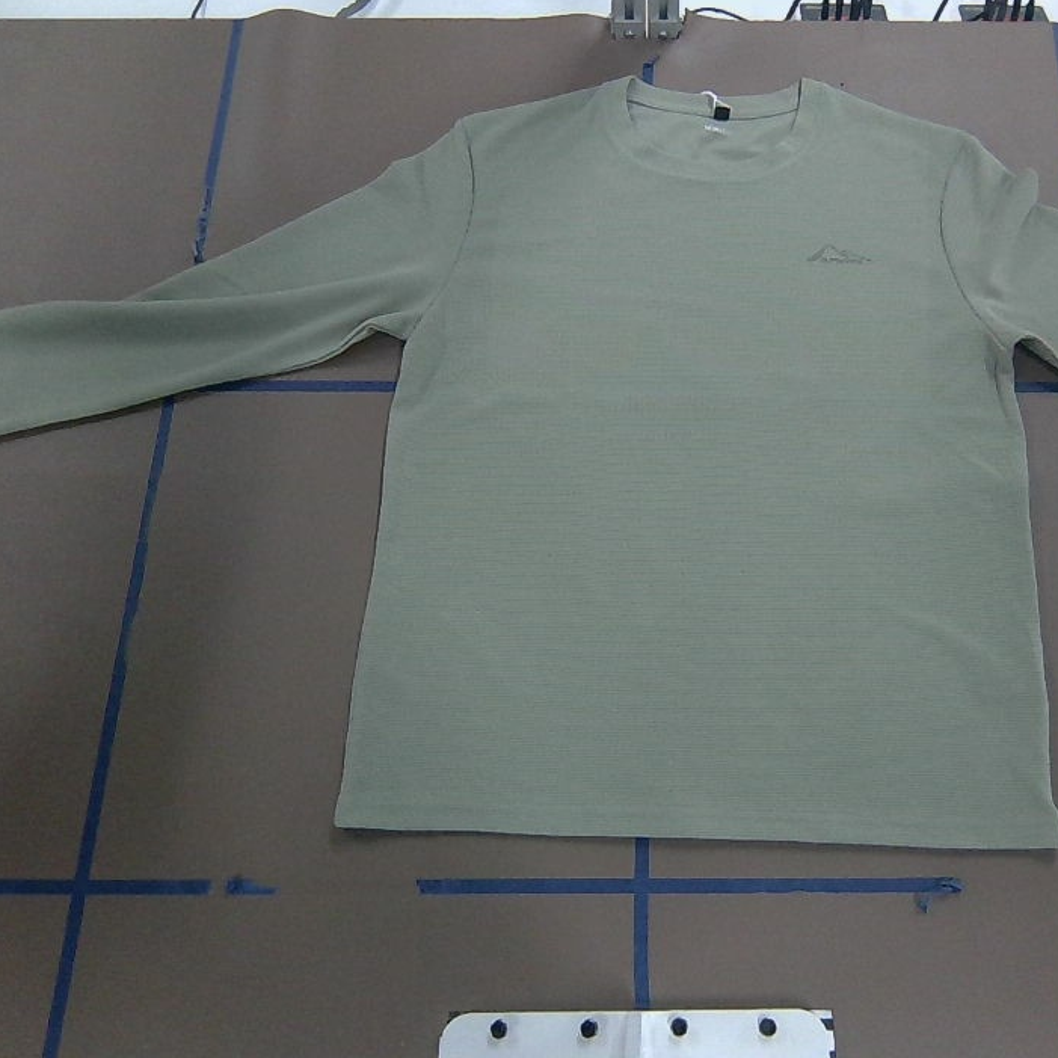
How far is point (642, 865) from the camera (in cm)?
76.2
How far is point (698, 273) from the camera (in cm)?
93.4
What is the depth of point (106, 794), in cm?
77.5
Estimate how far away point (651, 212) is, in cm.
96.2
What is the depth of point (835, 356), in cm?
90.5
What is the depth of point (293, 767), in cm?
78.7
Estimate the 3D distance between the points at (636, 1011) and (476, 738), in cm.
22.2
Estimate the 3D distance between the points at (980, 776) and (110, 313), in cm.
80.2
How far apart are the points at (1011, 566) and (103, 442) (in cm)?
74.9
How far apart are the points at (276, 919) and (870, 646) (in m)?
0.47
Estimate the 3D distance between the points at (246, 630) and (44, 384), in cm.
29.1
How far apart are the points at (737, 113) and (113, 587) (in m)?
0.68
